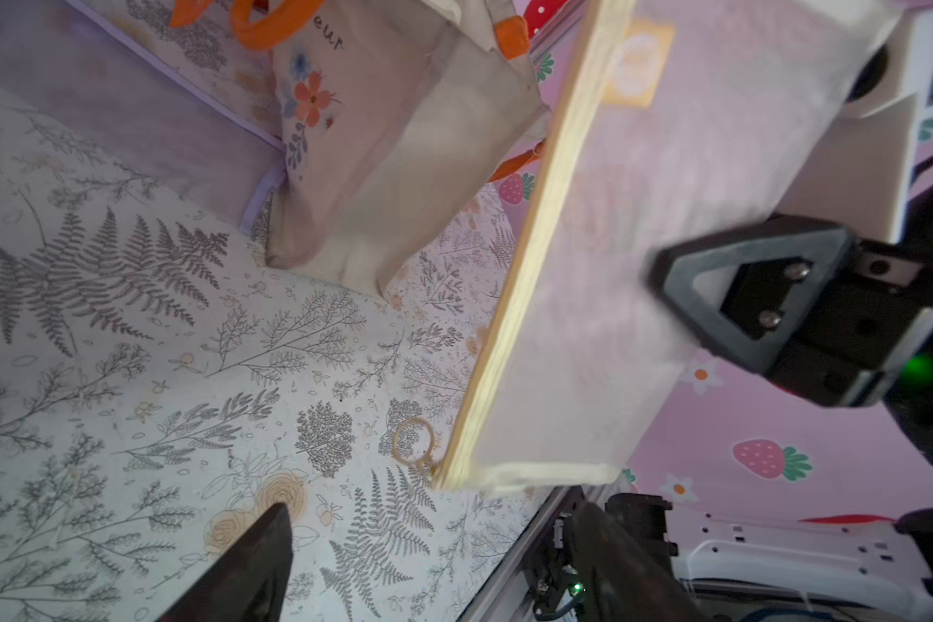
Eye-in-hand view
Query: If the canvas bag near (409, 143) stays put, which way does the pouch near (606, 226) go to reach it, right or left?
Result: left
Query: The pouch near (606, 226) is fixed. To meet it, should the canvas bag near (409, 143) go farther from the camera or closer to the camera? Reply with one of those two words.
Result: closer
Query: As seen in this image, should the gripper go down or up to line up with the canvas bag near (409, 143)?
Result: up
